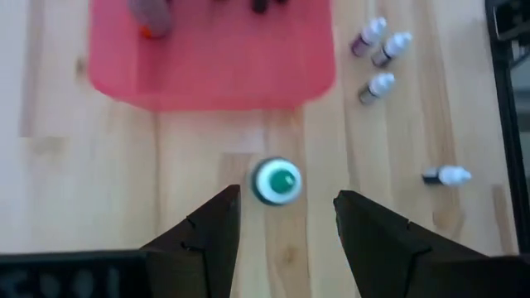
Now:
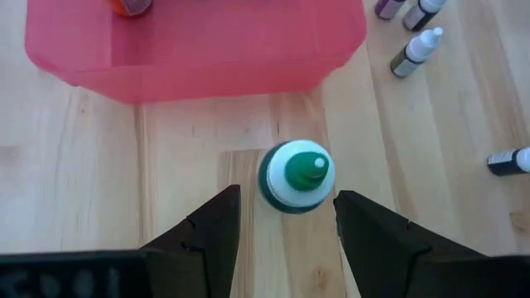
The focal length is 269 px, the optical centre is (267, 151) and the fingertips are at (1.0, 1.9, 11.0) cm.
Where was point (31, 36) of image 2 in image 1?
[93, 66]
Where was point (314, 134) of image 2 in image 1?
[294, 145]
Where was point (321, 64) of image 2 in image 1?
[301, 98]
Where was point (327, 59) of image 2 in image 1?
[305, 95]
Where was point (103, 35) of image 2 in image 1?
[132, 56]
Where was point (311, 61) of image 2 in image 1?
[295, 97]
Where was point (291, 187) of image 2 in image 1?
[272, 190]
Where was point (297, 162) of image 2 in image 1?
[276, 176]
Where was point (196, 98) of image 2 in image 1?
[204, 109]
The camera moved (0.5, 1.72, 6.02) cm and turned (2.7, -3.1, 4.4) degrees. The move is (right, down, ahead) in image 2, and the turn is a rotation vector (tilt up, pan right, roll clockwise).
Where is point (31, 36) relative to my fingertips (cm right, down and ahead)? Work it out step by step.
Same point in image 1: (93, 66)
Lens distortion: small
Corrected for the turn = (93, 66) rotated by (-2.7, 3.1, -4.4) degrees = (110, 95)
Parallax in x = 110 − 31 = 79 px
Pixels from centre = 110 − 267 = -157 px
Depth = (focal length × move right − pixels from centre × move ahead) ÷ parallax = (269 × 0.5 − (-157) × 6.02) ÷ 79 = (134.5 − (-945.14)) ÷ 79 = 1079.64 ÷ 79 = 13.7 cm
Right of the camera ≈ -12.2 cm
Down from the camera ≈ -5.9 cm
From the fingertips = (right, down, depth) − fingertips = (-12.2, -5.9, 13.7) − (1.0, 1.9, 11.0) = (-13.2, -7.8, 2.7) cm
Is that point where the fingertips would close? no
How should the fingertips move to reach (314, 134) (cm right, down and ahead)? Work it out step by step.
Same point in image 1: (294, 145)
Lens distortion: small
Corrected for the turn = (294, 145) rotated by (-2.7, 3.1, -4.4) degrees = (309, 155)
Parallax in y = 155 − 134 = 21 px
Pixels from centre = 155 − 151 = 4 px
Depth = (focal length × move down − pixels from centre × move ahead) ÷ parallax = (269 × 1.72 − 4 × 6.02) ÷ 21 = (462.68 − 24.08) ÷ 21 = 438.6 ÷ 21 = 20.9 cm
Right of the camera = (x − centre x) × depth ÷ focal length = (314 − 267) × 20.9 ÷ 269 = 3.7 cm
Down from the camera = (y − centre y) × depth ÷ focal length = (134 − 151) × 20.9 ÷ 269 = -1.3 cm
From the fingertips = (right, down, depth) − fingertips = (3.7, -1.3, 20.9) − (1.0, 1.9, 11.0) = (2.7, -3.2, 9.9) cm
Is that point where the fingertips would close? no
